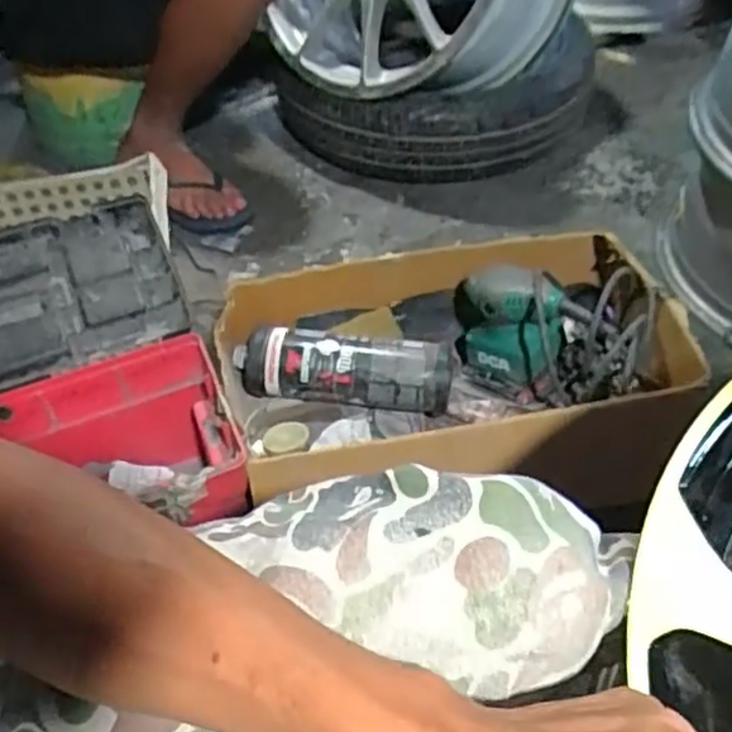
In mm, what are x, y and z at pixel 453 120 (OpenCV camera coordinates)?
(132, -371, 1165)

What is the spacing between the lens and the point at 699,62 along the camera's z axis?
1.442m

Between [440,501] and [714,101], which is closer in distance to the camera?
[440,501]

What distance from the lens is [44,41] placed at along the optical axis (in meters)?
1.150

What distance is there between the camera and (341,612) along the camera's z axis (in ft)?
1.064

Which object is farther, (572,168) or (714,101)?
(572,168)

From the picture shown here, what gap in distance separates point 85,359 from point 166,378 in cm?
9.5

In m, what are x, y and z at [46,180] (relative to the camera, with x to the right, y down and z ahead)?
(-0.458, -0.266, 1.107)

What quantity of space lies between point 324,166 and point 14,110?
0.787m

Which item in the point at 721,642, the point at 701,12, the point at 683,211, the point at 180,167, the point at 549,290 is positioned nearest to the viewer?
the point at 721,642

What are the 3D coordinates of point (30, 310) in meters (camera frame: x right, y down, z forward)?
(-0.379, -0.063, 0.874)

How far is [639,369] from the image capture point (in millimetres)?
792

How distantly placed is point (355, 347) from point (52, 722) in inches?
22.91

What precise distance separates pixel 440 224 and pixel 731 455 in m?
0.859

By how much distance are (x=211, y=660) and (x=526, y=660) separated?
0.422 ft

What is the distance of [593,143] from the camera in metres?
1.336

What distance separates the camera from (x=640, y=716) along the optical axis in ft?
0.877

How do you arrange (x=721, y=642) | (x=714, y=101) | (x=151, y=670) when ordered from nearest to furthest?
(x=151, y=670)
(x=721, y=642)
(x=714, y=101)

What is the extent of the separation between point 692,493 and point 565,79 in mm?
1055

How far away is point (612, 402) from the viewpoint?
75.2cm

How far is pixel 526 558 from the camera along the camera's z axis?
0.322 m

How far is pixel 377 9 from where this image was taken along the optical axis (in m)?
1.156

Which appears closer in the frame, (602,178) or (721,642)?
(721,642)
